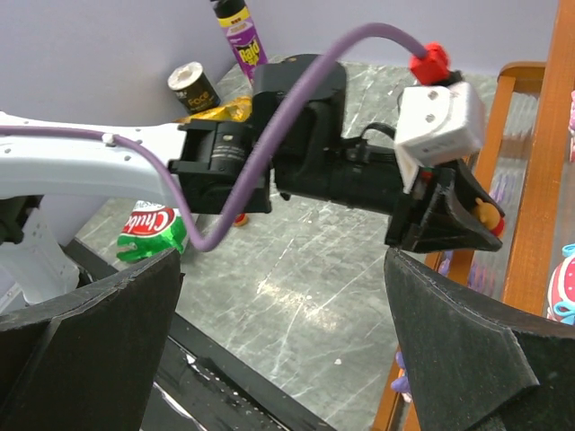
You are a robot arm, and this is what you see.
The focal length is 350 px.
1. Estimate the camera's range to the point at [319, 144].
A: 128 millimeters
B: 261 millimeters
C: 535 millimeters
B
2. Looking at this photo, is the point at [25, 225] or the point at [533, 280] farther from where the picture was taken?
A: the point at [533, 280]
B: the point at [25, 225]
B
3. I need to know which is nearer the camera, the point at [56, 162] or the point at [464, 136].
A: the point at [56, 162]
B: the point at [464, 136]
B
4. Depth estimate for the point at [441, 172], please.
A: 249 millimeters
B: 969 millimeters
C: 126 millimeters
D: 491 millimeters
A
5. Tell me how far it is between the point at [441, 172] and the point at [533, 280].
A: 60 millimeters
B: 40 millimeters
C: 89 millimeters
C
6. Is the point at [66, 73] less than 1000 millimeters from the camera?
A: Yes
B: No
A
7. What's the as-the-crow-flies distance from the point at [56, 162] to the point at [319, 144]?
A: 392 millimeters
B: 208 millimeters
B
